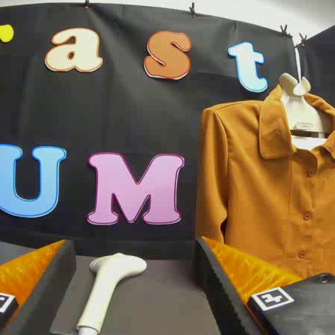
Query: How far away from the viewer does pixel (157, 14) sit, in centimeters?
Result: 95.5 centimeters.
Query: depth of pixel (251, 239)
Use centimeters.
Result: 42.5 centimeters.
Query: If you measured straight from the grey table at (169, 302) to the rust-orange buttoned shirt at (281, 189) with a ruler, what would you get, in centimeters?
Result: 32.2 centimeters.
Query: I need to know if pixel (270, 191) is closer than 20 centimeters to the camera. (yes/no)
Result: No.
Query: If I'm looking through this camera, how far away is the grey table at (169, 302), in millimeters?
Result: 415 millimeters.
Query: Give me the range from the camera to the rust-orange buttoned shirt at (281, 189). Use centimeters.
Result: 42.6 centimeters.
